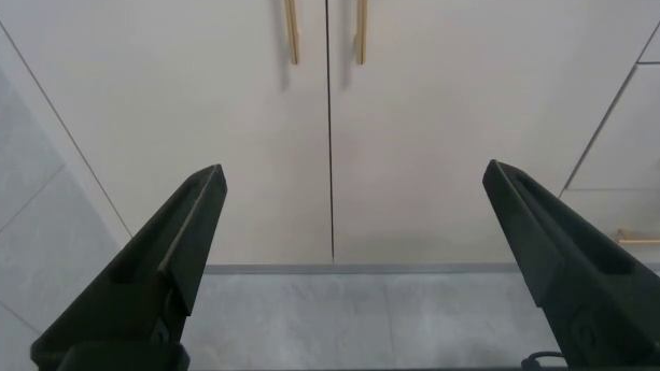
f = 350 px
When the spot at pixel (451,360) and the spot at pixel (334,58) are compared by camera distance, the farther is the spot at pixel (451,360).
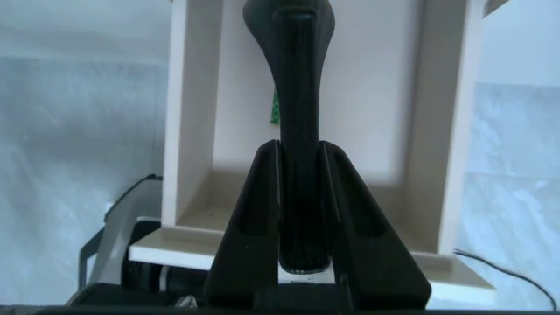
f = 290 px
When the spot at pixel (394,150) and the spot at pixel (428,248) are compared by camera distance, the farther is the spot at pixel (394,150).
